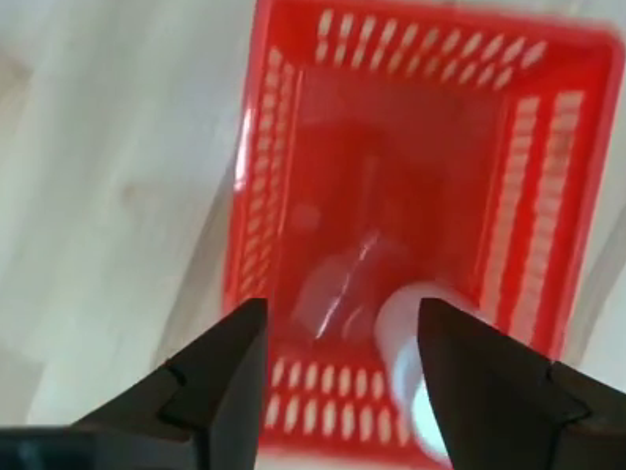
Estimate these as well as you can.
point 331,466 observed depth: 24 cm
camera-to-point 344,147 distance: 21 cm
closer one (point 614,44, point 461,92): point 614,44
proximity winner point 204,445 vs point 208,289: point 204,445
